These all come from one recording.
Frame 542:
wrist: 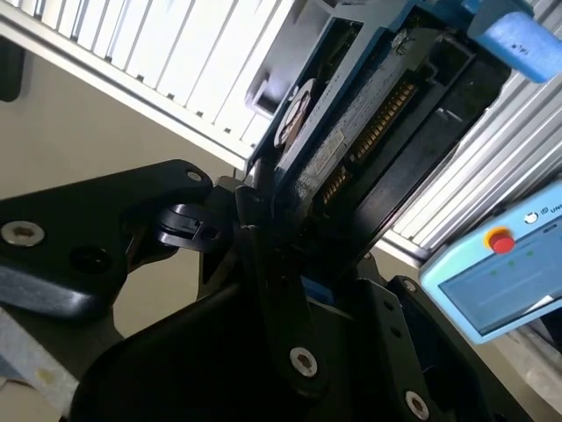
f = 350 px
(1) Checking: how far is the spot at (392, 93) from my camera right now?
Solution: Looks like 9.7cm.
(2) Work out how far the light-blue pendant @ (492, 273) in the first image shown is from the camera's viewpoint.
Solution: Estimated at 51.6cm.
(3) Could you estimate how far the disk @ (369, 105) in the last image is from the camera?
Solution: Estimated at 10.4cm.
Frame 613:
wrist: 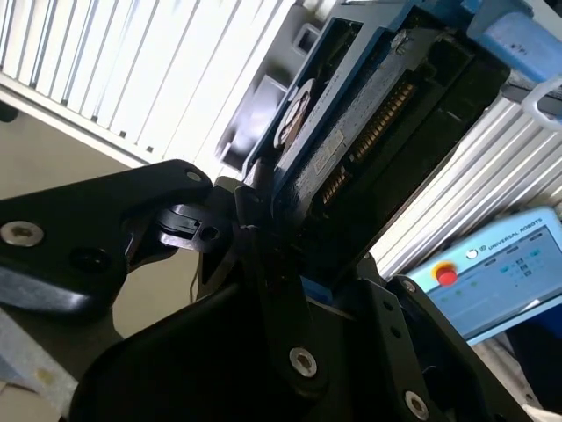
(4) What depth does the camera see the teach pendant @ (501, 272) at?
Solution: Approximately 54.8cm.
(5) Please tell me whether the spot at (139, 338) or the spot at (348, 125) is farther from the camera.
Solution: the spot at (348, 125)
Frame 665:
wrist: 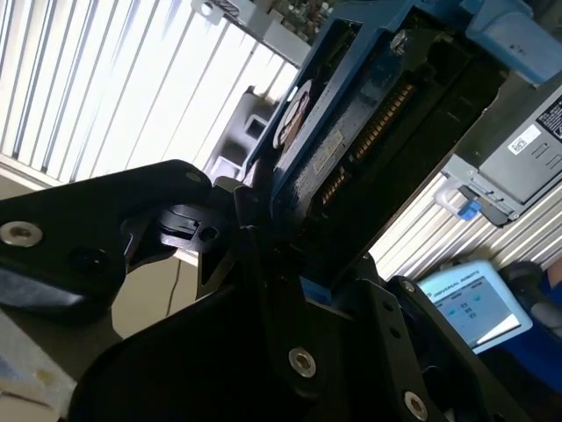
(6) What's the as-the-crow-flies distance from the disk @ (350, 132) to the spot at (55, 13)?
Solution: Estimated: 45.8cm.
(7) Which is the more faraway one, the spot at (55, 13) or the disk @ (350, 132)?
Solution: The more distant is the spot at (55, 13).
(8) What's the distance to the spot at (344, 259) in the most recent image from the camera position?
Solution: 11.4cm.
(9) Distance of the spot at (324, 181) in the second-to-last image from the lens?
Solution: About 11.0cm from the camera.
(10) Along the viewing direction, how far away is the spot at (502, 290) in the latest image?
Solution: Its depth is about 57.1cm.
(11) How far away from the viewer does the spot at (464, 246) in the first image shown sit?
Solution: It's about 49.2cm away.
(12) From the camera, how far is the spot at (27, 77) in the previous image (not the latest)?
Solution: Roughly 44.1cm from the viewpoint.
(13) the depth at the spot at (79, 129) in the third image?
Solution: The camera is 47.3cm from the spot at (79, 129) in the third image.
